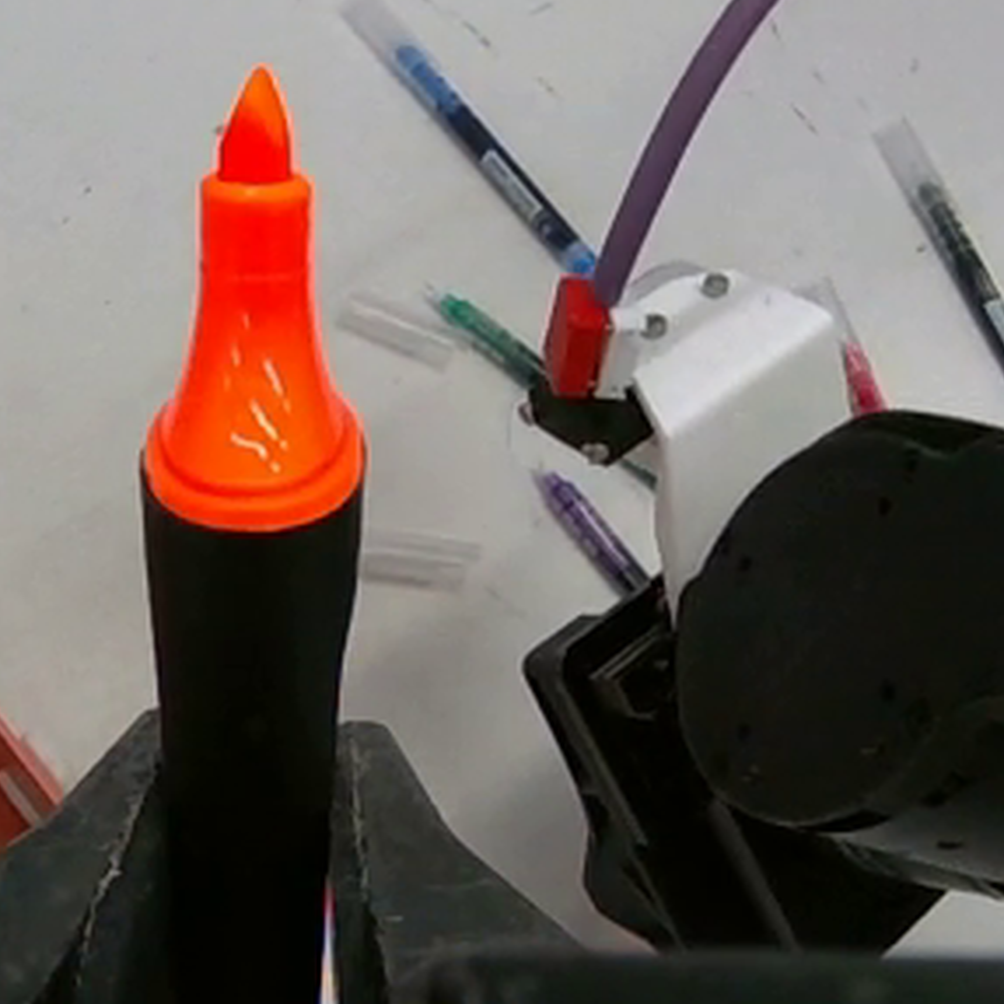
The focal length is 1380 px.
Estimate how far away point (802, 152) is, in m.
0.530
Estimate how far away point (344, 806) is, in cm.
11.4
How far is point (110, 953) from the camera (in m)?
0.084
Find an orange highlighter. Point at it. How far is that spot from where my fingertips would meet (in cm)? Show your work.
Where the fingertips would meet: pixel (267, 748), depth ≈ 14.9 cm
Orange highlighter: pixel (253, 757), depth ≈ 11.3 cm
Ahead = object depth - fingertip depth = 11.3 - 14.9 = -3.6 cm
Right of the fingertips ≈ 0.0 cm
Down from the fingertips ≈ -0.3 cm
Straight-line distance = √(ahead² + right² + down²) = √((-3.6)² + 0.0² + (-0.3)²) = 3.6 cm
